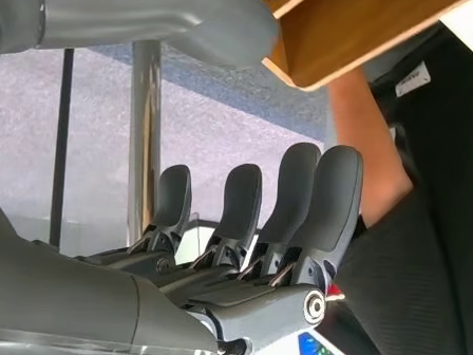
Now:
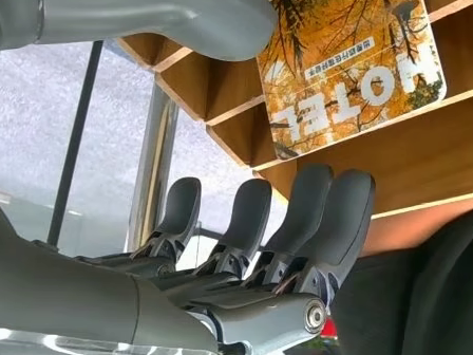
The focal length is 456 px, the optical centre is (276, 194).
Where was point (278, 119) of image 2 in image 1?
out of view
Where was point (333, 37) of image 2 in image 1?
out of view
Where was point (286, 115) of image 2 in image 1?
out of view
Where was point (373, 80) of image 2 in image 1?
out of view
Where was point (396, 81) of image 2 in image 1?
out of view
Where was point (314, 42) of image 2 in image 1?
out of view
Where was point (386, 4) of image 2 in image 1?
out of view
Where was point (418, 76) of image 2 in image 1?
out of view
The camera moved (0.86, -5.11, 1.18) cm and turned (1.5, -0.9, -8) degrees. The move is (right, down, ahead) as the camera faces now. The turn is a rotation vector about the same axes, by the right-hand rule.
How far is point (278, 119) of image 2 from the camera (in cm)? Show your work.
Same point in image 1: out of view, so can't triangulate
Estimated depth ≈ 14.2 cm
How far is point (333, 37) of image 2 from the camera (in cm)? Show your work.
Same point in image 1: out of view, so can't triangulate
Estimated depth ≈ 12.9 cm
